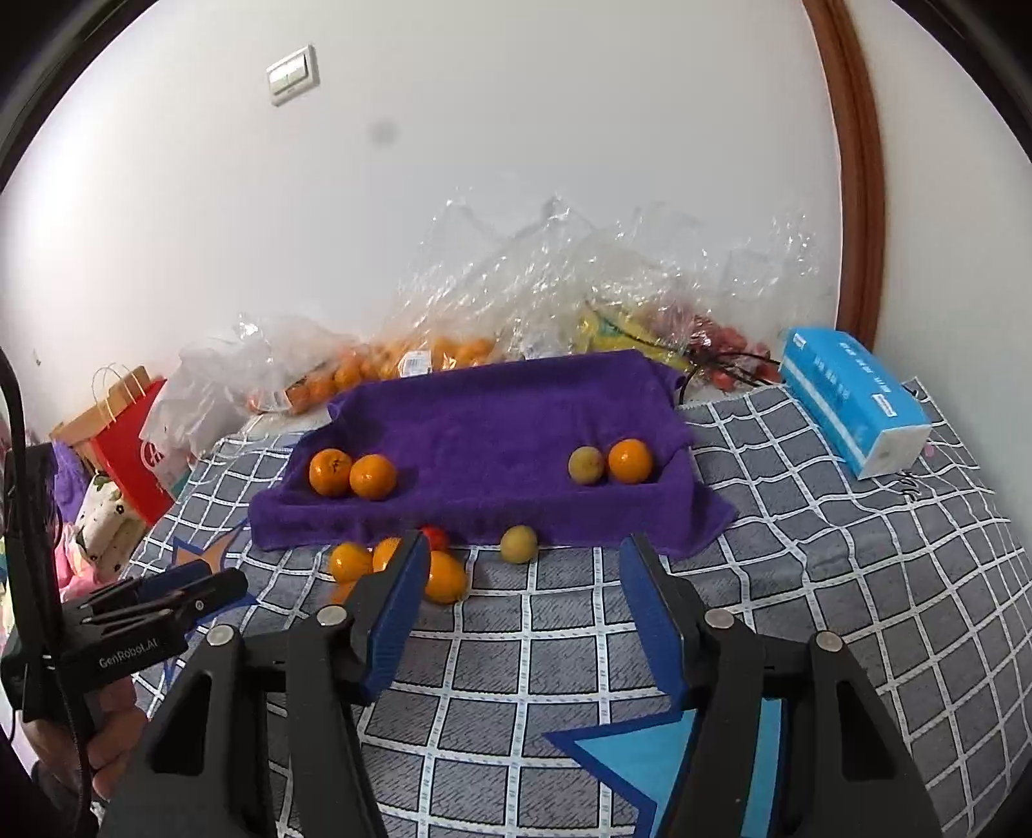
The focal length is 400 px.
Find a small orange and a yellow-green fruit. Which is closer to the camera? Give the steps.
Small orange: pixel (629, 457), depth ~ 27.9 cm
Yellow-green fruit: pixel (517, 542), depth ~ 24.9 cm
Comparison: 24.9 < 27.9
Answer: yellow-green fruit
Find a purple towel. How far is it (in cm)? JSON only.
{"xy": [482, 443], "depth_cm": 36.6}
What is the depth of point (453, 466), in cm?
34.7
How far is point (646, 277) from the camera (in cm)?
37.4
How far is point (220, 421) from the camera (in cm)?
55.1
